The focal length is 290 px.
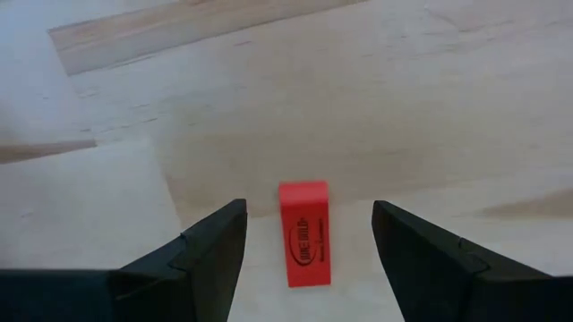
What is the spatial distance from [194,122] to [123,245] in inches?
2.84

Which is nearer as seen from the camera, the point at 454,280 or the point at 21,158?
the point at 454,280

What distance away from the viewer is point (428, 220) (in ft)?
0.430

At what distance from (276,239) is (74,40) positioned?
11.1 cm

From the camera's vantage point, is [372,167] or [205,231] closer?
[205,231]

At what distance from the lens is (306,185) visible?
12.4cm

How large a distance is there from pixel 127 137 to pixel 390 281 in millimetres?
112

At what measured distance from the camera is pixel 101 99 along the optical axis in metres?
0.111

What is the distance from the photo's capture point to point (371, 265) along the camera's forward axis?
14.1 centimetres

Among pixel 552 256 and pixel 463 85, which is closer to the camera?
pixel 463 85

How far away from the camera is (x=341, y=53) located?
0.344ft

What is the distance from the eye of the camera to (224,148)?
0.118 m

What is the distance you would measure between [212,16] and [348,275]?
0.128 meters

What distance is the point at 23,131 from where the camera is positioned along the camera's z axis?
0.115 metres

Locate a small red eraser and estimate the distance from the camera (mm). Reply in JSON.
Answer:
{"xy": [304, 234], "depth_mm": 132}

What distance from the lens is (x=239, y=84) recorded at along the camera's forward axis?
109mm

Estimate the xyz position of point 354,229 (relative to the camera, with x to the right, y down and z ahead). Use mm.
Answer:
(30, 30, 133)

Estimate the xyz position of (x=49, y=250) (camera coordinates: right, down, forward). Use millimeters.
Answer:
(-114, 42, 137)
